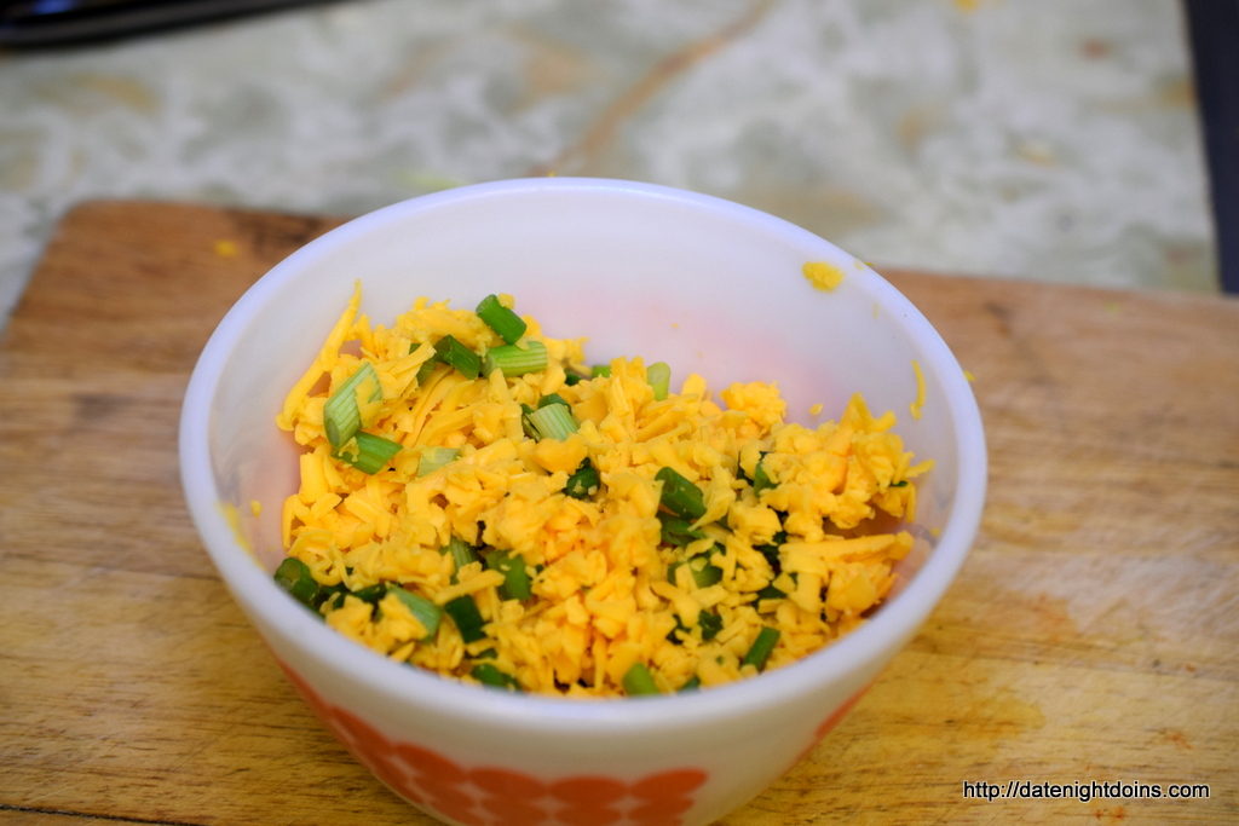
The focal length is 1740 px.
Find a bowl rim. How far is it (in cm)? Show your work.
Position in the image: (531, 704)
Opposite edges: (185, 486), (972, 530)
Apparent size = √((972 - 185)² + (530 - 486)²) = 788 px
Real size ≈ 15.9 cm
Depth = focal length · real size / apparent size = 1740 · 15.9 / 788 = 35.1 cm
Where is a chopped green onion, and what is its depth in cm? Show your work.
Position in the image: (349, 405)
Opposite edges: (328, 442), (370, 365)
Apparent size = √((370 - 328)² + (442 - 365)²) = 88 px
Real size ≈ 2.0 cm
Depth = focal length · real size / apparent size = 1740 · 2.0 / 88 = 39.5 cm
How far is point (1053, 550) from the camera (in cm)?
46.6
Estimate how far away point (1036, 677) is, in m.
0.435
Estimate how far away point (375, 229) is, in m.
0.424
